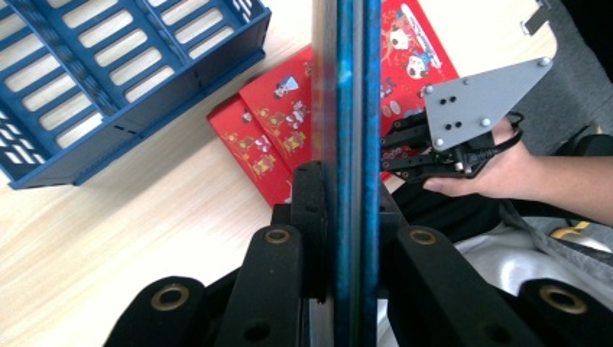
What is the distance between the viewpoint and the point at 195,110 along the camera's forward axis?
355mm

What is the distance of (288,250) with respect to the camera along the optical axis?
0.069 metres

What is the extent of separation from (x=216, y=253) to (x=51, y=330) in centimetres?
18.2

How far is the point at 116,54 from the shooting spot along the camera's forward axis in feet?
1.104

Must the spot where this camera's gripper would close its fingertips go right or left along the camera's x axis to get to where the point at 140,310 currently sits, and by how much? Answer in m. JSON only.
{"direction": "left", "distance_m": 0.038}

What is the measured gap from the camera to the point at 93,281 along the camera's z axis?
33.5cm

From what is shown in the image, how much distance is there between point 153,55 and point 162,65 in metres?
0.015

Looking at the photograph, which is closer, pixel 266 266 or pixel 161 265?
pixel 266 266

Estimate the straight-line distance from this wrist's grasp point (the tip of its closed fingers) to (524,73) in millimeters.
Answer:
189

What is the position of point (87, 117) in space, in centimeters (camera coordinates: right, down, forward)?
(-23.2, -6.0, 33.2)

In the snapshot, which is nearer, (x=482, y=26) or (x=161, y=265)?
(x=161, y=265)

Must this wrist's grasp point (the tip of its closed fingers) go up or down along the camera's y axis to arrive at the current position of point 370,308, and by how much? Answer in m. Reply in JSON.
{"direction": "down", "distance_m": 0.021}

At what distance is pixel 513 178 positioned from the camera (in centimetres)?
29.8

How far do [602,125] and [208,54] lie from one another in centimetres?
165.3

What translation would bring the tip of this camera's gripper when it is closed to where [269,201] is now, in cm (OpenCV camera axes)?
(-4.9, 2.3, 23.2)

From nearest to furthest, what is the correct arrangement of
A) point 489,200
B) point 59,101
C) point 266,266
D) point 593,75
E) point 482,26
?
point 266,266 < point 59,101 < point 482,26 < point 489,200 < point 593,75

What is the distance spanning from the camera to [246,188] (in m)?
0.368

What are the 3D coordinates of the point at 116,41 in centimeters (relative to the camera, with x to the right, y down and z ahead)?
(-20.4, -14.3, 33.6)

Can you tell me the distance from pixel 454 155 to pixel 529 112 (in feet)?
4.106

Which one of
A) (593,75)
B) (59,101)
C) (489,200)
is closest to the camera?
(59,101)

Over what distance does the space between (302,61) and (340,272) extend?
311 mm

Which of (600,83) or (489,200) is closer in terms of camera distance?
(489,200)

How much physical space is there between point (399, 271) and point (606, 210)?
1.268 ft

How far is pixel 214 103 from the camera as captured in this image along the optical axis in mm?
359

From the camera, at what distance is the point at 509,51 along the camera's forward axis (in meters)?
0.444

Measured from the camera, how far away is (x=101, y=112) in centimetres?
25.6

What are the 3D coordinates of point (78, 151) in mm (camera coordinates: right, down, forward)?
(-189, -19, 259)
